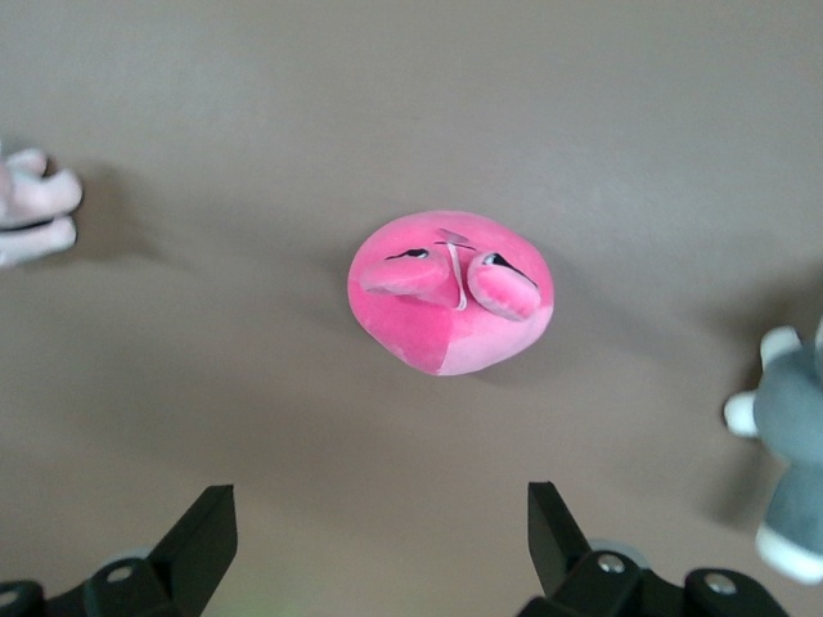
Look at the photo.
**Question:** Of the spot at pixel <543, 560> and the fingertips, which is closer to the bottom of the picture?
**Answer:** The spot at pixel <543, 560>

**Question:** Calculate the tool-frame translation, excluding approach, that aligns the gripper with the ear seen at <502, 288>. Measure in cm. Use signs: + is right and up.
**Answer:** (7.3, 5.4)

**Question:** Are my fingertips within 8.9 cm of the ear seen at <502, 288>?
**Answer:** Nope

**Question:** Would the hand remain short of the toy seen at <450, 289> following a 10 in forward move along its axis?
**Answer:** Nope

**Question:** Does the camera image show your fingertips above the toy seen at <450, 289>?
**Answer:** Nope

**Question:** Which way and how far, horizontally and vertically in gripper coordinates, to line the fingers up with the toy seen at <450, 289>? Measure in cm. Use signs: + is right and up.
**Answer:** (4.0, 5.0)

